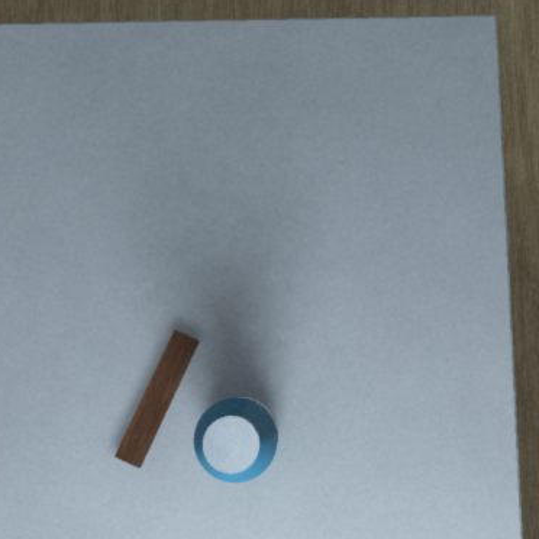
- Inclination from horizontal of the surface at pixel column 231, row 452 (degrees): 0
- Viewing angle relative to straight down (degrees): 8
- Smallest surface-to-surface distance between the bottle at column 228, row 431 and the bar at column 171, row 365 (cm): 3
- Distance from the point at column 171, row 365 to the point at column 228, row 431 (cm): 14
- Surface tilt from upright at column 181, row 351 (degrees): 89
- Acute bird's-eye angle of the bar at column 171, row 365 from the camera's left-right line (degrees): 65
